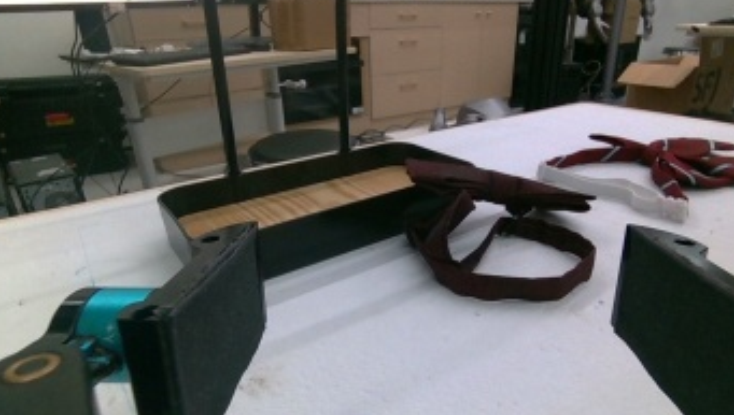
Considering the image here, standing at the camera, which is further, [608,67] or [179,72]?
[608,67]

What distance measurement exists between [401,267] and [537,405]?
114mm

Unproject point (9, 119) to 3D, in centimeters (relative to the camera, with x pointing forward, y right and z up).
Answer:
(228.3, -165.9, 40.8)

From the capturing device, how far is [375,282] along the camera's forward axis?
0.827 feet

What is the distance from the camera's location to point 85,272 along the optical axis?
0.277 m

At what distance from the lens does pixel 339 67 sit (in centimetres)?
35.2

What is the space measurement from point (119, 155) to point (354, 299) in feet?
8.863

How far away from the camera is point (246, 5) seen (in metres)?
1.934

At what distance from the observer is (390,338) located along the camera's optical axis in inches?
8.19

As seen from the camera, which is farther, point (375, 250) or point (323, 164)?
point (323, 164)

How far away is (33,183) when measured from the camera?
141.1 centimetres

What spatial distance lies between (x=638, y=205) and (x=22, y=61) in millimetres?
3007

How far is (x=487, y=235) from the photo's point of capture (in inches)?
11.07

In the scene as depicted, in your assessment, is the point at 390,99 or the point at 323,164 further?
the point at 390,99

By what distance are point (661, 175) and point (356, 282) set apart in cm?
27.4

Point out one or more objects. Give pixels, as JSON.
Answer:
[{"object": "black tray", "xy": [293, 213]}, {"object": "dark maroon bow tie", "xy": [489, 183]}, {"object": "red striped bow tie", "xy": [676, 158]}]

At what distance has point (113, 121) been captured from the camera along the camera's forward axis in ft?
8.224

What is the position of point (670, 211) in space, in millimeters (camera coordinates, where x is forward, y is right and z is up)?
(312, 211, -3)
